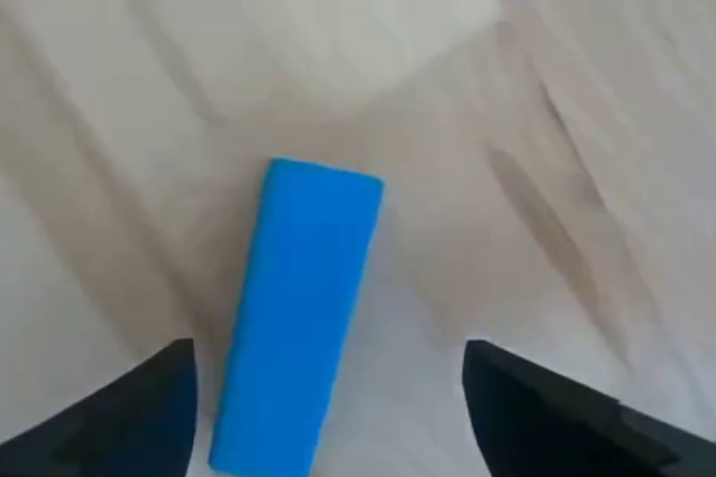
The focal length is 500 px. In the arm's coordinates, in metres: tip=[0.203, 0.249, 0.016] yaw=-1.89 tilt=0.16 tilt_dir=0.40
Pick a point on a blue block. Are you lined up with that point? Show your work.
Blue block: at (300, 316)
Spot straight below the gripper: (340, 363)
Offset right in the picture ≈ -0.008 m
Offset up in the picture ≈ 0.012 m
Picture right, in the arm's axes = (cos(yaw), sin(yaw)) = (cos(-1.89), sin(-1.89)) = (-0.314, -0.949)
Picture up, in the arm's axes = (-sin(yaw), cos(yaw)) = (0.949, -0.314)
Move = offset right × picture right + offset up × picture up = -0.008 × (-0.314, -0.949) + 0.012 × (0.949, -0.314) = (0.014, 0.004) m
Goal = tip + move = (0.203, 0.249) + (0.014, 0.004) = (0.217, 0.253) m
Length of the move = √(0.014² + 0.004²) = 0.015 m
Lined up (within 0.02 m)? 0.015 < 0.02, so yes
